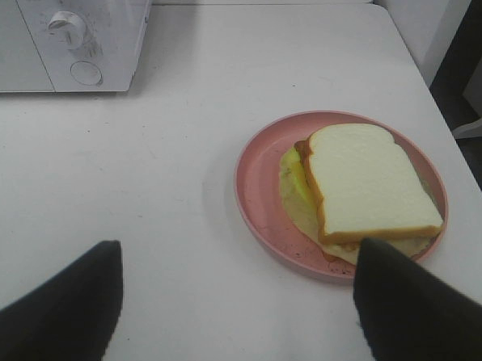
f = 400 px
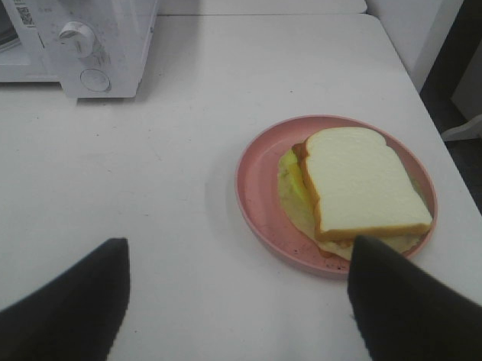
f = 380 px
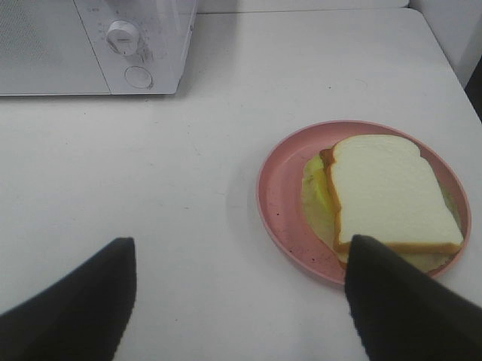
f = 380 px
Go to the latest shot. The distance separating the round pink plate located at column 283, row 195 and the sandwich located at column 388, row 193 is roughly 11 cm.
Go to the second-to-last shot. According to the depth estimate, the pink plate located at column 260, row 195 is 43 cm from the camera.
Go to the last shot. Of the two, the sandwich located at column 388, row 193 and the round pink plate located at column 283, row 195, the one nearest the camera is the sandwich.
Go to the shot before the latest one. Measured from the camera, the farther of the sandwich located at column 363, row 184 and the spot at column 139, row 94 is the spot at column 139, row 94.
